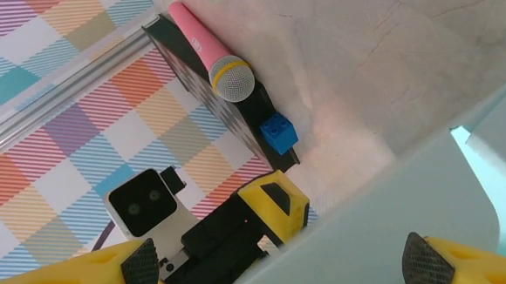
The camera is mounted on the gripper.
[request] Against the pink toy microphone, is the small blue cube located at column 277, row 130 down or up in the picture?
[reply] Down
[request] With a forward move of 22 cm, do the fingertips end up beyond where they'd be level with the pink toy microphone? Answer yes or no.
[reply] No
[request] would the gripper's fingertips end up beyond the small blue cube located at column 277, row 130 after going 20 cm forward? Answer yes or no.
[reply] No
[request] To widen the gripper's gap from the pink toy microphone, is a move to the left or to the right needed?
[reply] Right
